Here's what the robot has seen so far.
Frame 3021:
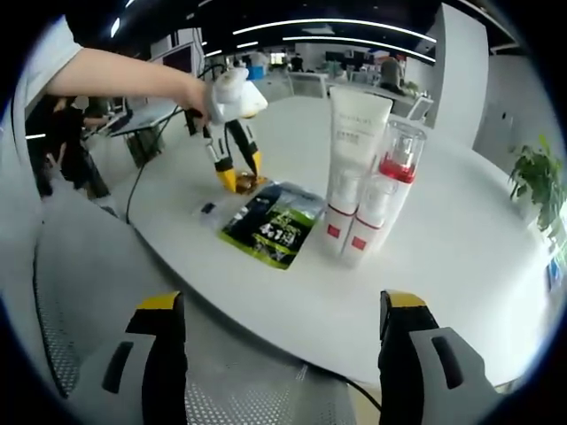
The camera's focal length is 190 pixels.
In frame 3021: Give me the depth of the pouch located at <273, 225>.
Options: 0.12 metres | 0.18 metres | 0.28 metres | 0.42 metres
0.28 metres
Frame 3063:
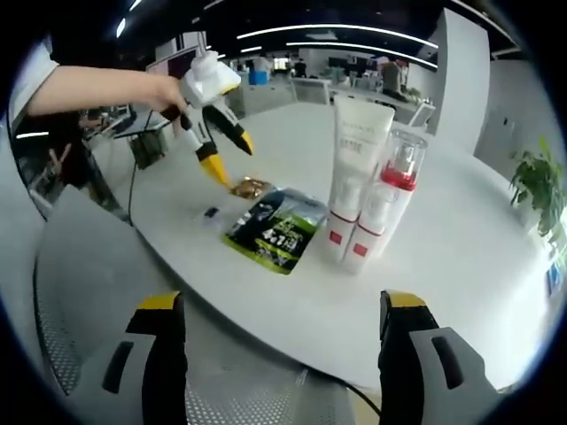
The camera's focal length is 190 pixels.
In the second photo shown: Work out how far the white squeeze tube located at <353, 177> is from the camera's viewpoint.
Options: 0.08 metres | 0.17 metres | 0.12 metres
0.17 metres
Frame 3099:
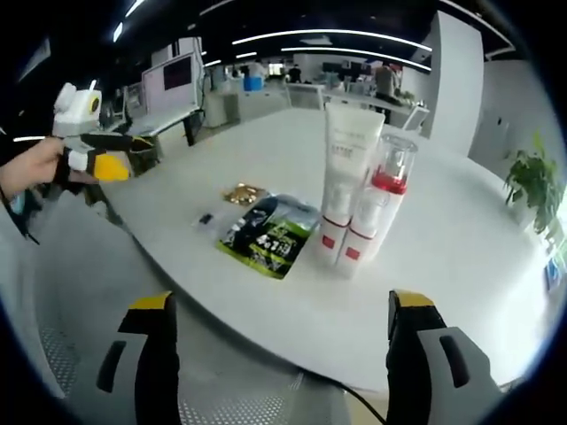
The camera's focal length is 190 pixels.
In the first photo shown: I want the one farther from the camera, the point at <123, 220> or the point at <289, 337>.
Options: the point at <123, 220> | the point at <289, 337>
the point at <123, 220>
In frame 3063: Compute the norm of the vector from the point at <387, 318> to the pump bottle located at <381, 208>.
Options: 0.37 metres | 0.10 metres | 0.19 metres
0.10 metres
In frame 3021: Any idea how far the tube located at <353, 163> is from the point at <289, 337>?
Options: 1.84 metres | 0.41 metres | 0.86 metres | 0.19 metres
0.19 metres
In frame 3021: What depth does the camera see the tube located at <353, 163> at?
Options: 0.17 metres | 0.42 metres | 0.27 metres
0.17 metres
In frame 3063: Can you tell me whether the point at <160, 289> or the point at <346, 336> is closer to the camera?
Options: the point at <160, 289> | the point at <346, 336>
the point at <346, 336>
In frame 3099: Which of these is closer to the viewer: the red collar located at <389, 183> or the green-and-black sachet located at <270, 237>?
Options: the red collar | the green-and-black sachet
the red collar
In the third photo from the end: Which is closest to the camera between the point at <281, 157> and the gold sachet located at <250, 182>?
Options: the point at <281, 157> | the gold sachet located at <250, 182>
the gold sachet located at <250, 182>
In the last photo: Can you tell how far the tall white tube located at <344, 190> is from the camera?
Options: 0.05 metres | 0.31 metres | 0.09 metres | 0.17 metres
0.17 metres
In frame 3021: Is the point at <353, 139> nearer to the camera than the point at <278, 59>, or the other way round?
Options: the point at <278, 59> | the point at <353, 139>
the point at <353, 139>
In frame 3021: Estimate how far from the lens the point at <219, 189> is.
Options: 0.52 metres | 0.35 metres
0.35 metres
